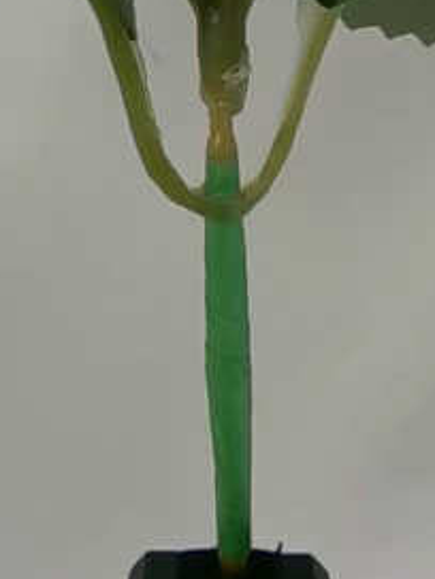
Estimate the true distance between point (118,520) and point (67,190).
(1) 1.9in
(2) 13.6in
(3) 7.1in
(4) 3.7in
(4)
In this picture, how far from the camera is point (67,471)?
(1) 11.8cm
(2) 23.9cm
(2)
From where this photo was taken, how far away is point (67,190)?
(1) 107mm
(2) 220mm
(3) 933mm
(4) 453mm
(2)
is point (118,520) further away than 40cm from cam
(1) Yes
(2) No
(2)
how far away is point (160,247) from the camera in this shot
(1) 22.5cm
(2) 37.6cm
(1)
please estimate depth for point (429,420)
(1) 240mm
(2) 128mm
(1)
